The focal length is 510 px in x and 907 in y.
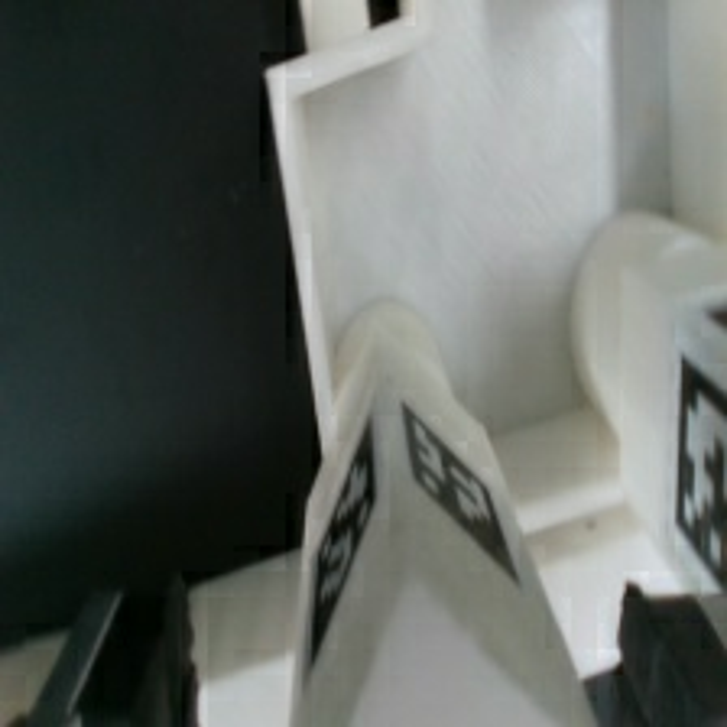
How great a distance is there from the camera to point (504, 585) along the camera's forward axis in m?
0.075

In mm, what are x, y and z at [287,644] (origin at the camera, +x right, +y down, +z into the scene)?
(-21, 42, 134)

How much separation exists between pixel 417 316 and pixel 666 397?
2.42 inches

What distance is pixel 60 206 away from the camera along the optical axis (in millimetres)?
134

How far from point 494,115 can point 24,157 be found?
0.122 metres

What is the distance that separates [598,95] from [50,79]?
14.0cm

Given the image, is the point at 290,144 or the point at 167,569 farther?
the point at 167,569

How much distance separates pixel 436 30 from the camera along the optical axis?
13.1 centimetres

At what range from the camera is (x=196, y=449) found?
0.482ft

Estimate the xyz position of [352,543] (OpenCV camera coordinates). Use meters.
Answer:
(-0.003, 0.016, 0.080)

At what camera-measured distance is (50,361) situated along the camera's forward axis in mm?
141

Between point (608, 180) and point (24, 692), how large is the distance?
0.603ft

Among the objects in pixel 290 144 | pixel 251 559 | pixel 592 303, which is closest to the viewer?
pixel 290 144

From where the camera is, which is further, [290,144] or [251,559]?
[251,559]

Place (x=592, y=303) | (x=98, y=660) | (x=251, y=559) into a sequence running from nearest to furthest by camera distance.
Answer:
(x=98, y=660)
(x=592, y=303)
(x=251, y=559)

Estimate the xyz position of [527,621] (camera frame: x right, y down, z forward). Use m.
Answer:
(0.022, 0.021, 0.072)

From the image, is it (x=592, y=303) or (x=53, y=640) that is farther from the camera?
(x=53, y=640)

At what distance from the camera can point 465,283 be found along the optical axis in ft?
0.465

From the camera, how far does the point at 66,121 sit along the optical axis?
0.131 m

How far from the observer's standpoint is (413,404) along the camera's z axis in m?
0.098

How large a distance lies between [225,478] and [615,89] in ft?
0.401

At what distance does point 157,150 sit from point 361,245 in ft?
0.179

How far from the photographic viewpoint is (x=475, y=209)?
0.138m
